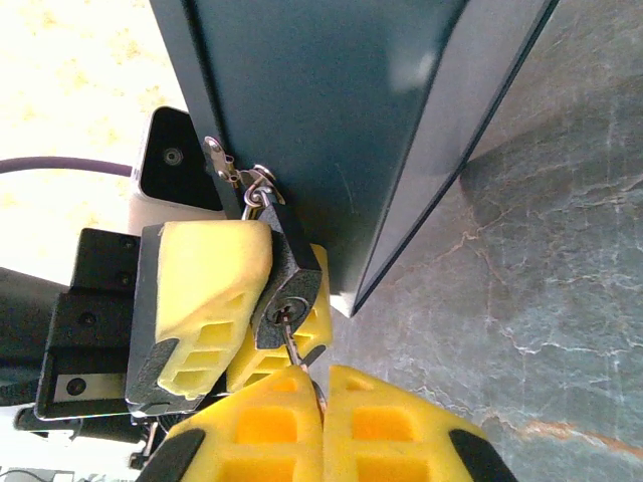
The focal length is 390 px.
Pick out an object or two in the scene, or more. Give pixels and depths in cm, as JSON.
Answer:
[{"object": "key", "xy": [291, 345], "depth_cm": 10.6}, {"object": "small dark padlock", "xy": [293, 272], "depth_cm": 9.4}, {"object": "starry blue box", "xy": [342, 111], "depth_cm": 8.4}]

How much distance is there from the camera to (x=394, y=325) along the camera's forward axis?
0.908 feet

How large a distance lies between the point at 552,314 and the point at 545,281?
0.015 m

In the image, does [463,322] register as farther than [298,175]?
Yes

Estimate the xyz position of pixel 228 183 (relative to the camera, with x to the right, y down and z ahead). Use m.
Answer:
(-0.035, -0.019, 0.140)

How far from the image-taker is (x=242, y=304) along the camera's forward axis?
0.099 metres

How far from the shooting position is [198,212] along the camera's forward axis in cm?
17.9

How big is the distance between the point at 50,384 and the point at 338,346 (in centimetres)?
26.1

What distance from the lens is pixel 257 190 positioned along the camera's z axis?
0.125 metres

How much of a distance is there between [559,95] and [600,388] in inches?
5.05

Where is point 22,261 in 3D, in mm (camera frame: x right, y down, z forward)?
(-485, 38, 622)

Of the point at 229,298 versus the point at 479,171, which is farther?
the point at 479,171

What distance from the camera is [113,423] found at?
24.2 cm

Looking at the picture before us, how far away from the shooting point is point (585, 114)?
0.543 ft

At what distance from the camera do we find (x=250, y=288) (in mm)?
97

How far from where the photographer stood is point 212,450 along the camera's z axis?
59mm

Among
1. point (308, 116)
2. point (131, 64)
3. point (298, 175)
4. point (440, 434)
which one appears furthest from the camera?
point (131, 64)
